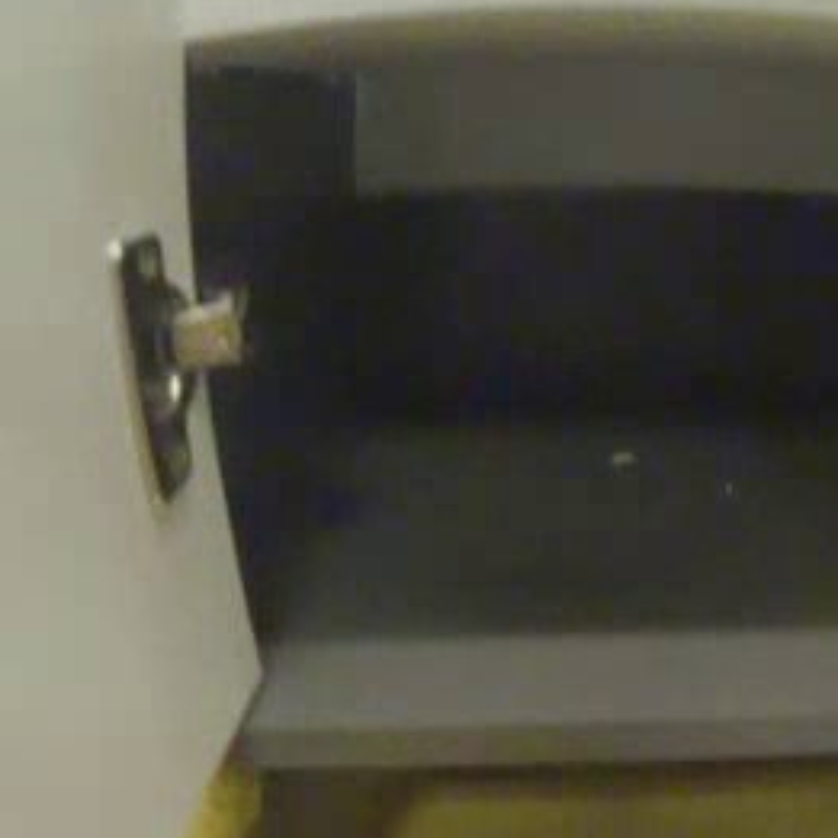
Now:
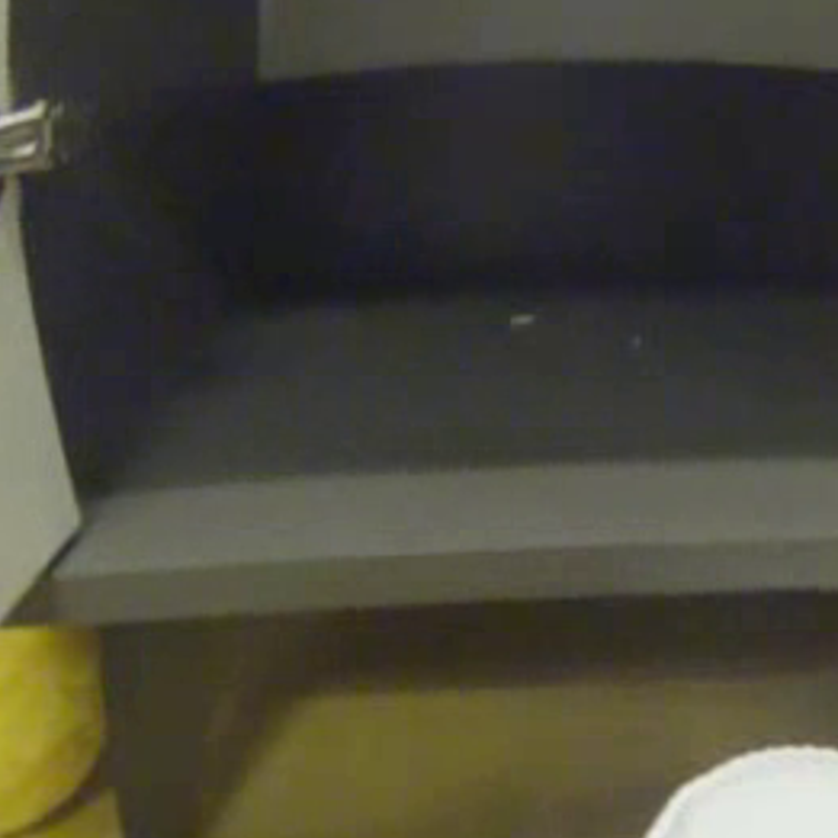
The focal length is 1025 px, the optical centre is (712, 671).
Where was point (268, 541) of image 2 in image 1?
[439, 704]
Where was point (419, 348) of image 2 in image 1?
[528, 486]
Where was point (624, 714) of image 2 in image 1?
[709, 823]
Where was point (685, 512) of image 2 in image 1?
[794, 685]
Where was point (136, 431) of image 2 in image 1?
[293, 575]
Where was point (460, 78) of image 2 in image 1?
[552, 206]
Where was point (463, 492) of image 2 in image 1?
[602, 659]
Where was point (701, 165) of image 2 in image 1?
[777, 295]
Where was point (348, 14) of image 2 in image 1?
[443, 139]
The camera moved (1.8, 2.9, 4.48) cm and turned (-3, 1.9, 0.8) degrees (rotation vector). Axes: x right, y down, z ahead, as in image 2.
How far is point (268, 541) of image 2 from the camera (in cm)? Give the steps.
Same point in image 1: (439, 704)
Lens distortion: too large to triangulate
Estimated depth ≈ 20.4 cm
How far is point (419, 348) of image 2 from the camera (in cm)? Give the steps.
Same point in image 1: (528, 486)
Lens distortion: too large to triangulate
Estimated depth ≈ 33.8 cm
